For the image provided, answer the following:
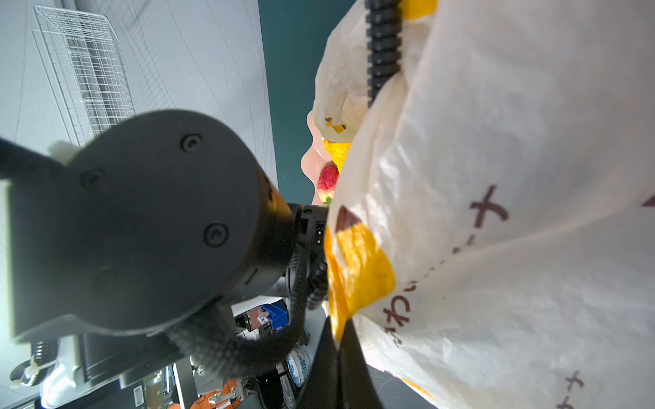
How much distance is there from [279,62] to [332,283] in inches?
25.51

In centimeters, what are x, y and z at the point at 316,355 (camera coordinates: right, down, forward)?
(-0.6, 4.6, 7.2)

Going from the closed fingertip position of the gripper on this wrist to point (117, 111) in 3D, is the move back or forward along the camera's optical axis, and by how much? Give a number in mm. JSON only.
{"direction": "forward", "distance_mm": 447}

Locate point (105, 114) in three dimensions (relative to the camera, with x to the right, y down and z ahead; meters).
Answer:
(-0.538, -0.182, 0.531)

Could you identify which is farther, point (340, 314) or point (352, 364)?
point (340, 314)

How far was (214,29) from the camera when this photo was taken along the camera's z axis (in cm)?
59.7

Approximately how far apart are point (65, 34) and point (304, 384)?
2.533 feet

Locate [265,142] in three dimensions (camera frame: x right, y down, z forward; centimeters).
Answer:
(-22.9, -16.9, 74.1)

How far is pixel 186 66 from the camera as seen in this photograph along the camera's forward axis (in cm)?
58.6

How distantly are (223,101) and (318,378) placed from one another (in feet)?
2.406

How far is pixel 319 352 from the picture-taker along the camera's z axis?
0.238 feet

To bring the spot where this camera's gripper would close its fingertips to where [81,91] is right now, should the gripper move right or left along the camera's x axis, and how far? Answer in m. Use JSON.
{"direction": "left", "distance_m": 0.560}

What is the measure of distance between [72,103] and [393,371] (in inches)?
29.96

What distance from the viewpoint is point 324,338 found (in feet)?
0.261

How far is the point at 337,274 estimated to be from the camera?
0.095m

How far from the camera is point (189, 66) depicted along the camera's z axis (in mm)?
589

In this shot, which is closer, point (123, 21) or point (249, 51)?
point (123, 21)

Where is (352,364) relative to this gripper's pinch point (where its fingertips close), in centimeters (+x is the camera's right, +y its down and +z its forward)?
(0.6, -0.4, -2.7)

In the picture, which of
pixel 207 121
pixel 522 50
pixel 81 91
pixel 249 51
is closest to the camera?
pixel 522 50

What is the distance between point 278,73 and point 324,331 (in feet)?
2.194

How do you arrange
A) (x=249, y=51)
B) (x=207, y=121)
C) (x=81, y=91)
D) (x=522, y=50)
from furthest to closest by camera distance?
1. (x=249, y=51)
2. (x=81, y=91)
3. (x=207, y=121)
4. (x=522, y=50)

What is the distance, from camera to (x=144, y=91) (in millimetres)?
557

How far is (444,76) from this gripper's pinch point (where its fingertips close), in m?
0.091

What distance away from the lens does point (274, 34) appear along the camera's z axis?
23.84 inches

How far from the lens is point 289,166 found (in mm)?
664

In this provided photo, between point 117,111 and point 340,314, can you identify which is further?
point 117,111

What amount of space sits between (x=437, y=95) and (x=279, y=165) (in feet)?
2.296
